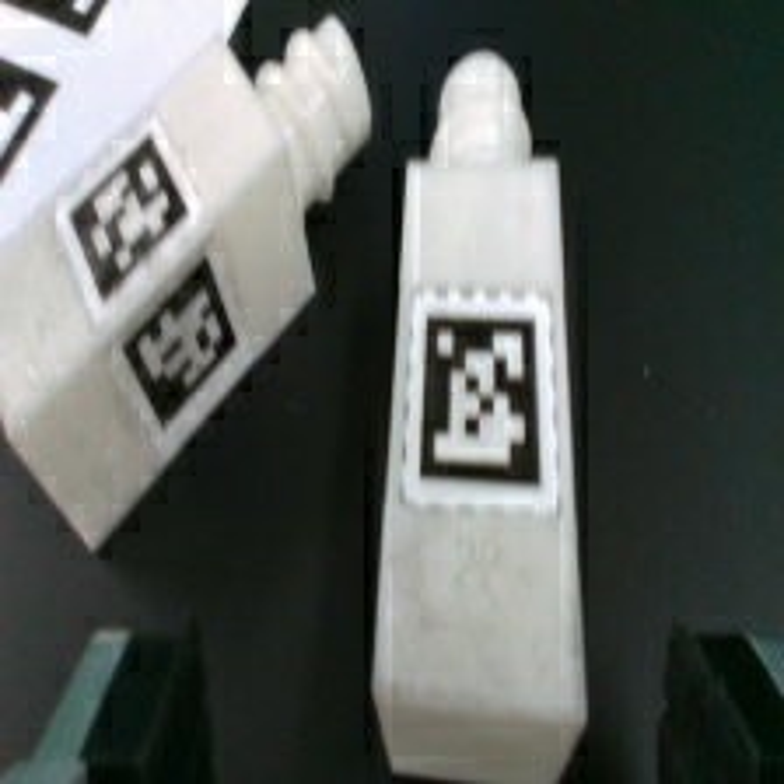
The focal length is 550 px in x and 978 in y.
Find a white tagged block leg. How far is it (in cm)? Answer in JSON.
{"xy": [481, 677], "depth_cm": 7.7}
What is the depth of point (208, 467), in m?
0.132
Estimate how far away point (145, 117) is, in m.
0.127
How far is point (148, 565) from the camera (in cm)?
12.5
